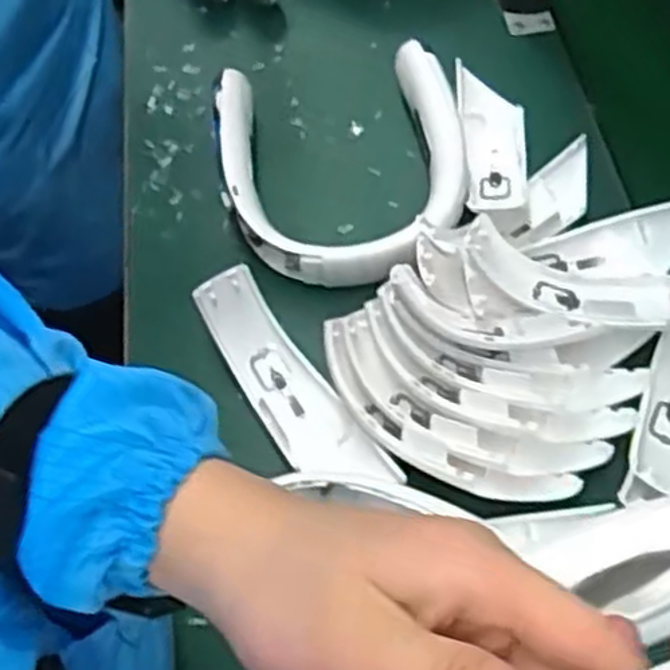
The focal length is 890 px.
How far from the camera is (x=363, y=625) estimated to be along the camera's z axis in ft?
0.801

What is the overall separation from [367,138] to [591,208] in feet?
0.644

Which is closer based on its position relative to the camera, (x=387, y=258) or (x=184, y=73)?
(x=387, y=258)

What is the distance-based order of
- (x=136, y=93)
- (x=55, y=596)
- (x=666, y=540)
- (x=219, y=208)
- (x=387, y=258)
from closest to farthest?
1. (x=55, y=596)
2. (x=666, y=540)
3. (x=387, y=258)
4. (x=219, y=208)
5. (x=136, y=93)

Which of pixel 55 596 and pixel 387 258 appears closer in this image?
pixel 55 596

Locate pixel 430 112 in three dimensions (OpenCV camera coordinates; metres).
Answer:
(0.074, -0.174, 0.670)

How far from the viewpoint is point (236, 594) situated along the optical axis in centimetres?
26.2

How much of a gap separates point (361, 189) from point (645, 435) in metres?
0.280

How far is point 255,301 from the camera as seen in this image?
0.622 meters

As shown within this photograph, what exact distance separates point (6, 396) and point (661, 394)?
16.75 inches

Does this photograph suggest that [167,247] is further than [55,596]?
Yes

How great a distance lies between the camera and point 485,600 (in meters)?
0.249

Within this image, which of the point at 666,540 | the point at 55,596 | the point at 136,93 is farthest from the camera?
the point at 136,93

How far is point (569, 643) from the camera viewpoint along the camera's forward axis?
0.248 meters

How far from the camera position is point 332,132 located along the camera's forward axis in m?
0.732

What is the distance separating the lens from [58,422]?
0.290 metres

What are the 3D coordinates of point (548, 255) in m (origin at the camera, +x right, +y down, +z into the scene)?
(0.154, -0.059, 0.640)

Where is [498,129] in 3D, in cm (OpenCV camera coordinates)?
(13.4, -17.0, 70.9)

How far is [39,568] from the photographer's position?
11.47 inches

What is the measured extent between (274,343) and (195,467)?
0.338m

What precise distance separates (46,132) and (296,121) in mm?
209

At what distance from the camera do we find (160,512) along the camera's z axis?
0.929 feet
